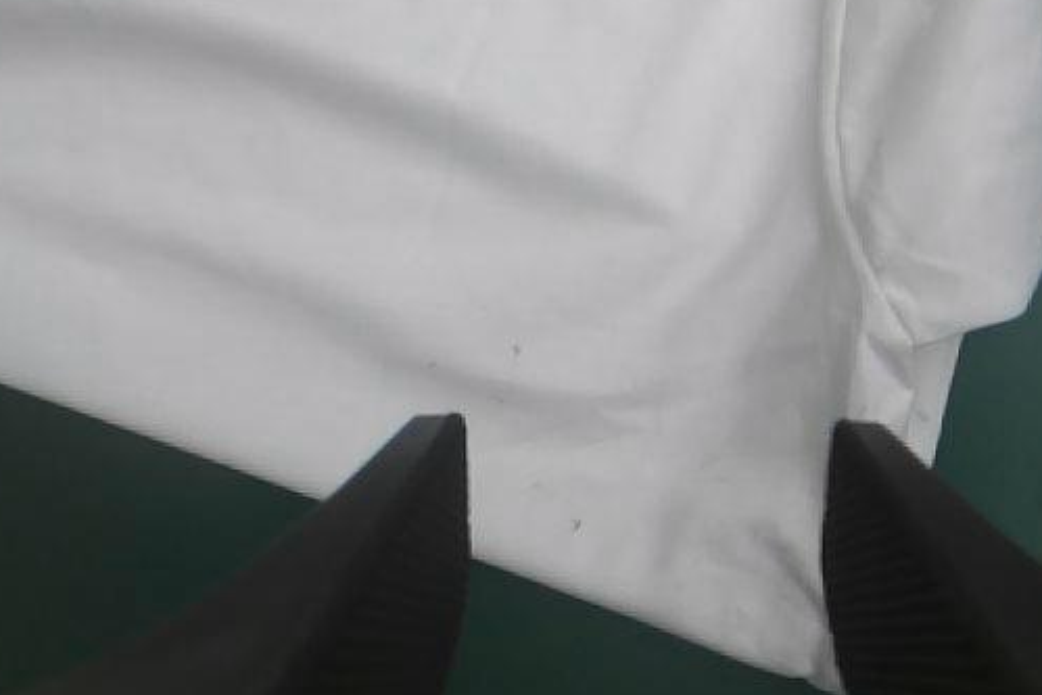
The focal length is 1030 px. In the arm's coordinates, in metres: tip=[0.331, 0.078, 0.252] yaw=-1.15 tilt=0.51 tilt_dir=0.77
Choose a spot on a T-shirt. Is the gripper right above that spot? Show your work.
T-shirt: pixel (591, 111)
Where the gripper would land: (749, 407)
Offset right in the picture ≈ -0.045 m
Offset up in the picture ≈ 0.084 m
Picture right, in the arm's axes = (cos(yaw), sin(yaw)) = (cos(-1.15), sin(-1.15)) = (0.408, -0.913)
Picture up, in the arm's axes = (-sin(yaw), cos(yaw)) = (0.913, 0.408)
Move = offset right × picture right + offset up × picture up = -0.045 × (0.408, -0.913) + 0.084 × (0.913, 0.408) = (0.058, 0.075) m
Goal = tip + move = (0.331, 0.078) + (0.058, 0.075) = (0.389, 0.153) m
Length of the move = √(0.058² + 0.075²) = 0.095 m
Lined up (within 0.02 m)? 0.095 ≥ 0.02, so no
